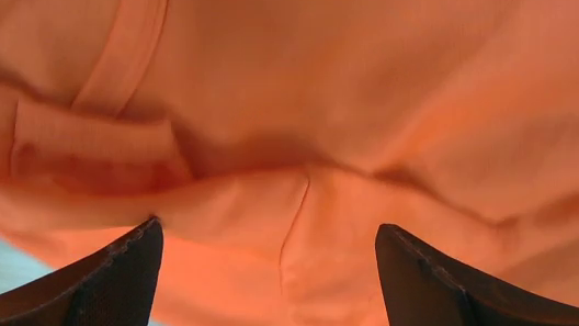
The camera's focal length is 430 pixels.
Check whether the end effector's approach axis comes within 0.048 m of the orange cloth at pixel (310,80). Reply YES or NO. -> YES
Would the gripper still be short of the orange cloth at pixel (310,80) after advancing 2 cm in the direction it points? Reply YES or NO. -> YES
